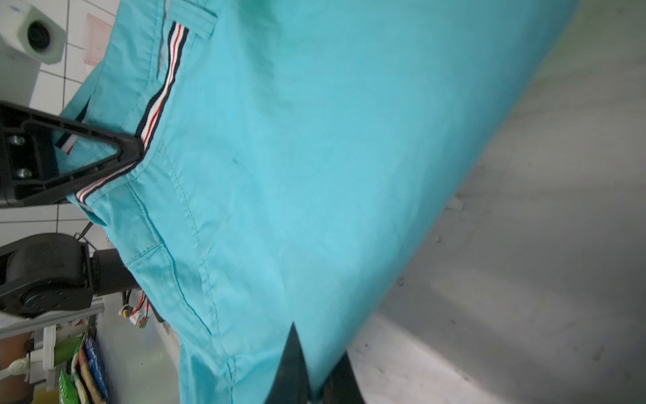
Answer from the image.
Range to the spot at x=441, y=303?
About 11.4 cm
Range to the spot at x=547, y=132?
About 9.2 cm
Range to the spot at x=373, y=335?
About 13.5 cm
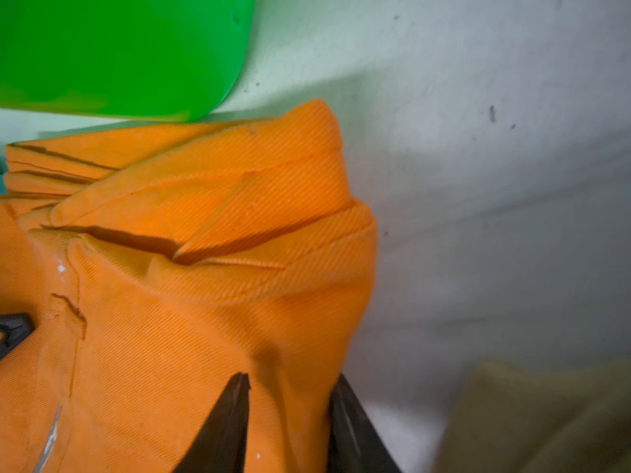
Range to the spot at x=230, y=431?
About 6.6 cm
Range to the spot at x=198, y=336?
About 11.6 cm
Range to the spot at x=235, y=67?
About 11.0 cm
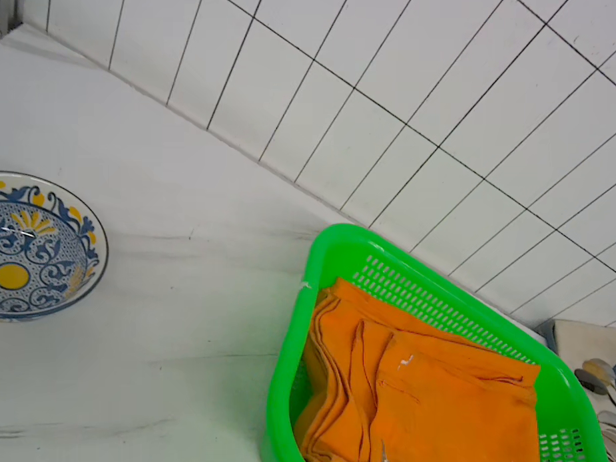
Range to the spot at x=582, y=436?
About 46.4 cm
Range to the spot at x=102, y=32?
About 53.7 cm
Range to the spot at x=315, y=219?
About 59.9 cm
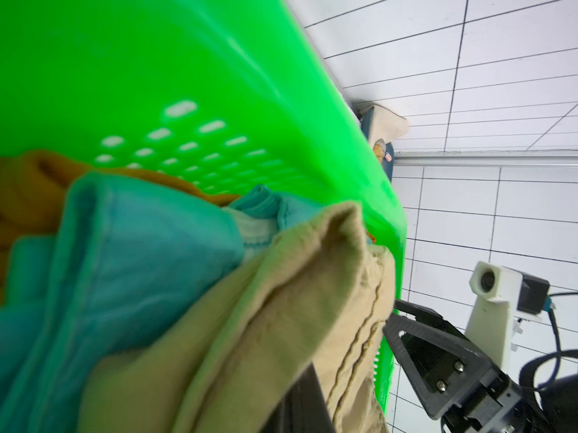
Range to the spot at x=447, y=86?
About 36.3 cm
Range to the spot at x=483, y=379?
About 19.0 cm
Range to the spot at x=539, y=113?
About 40.7 cm
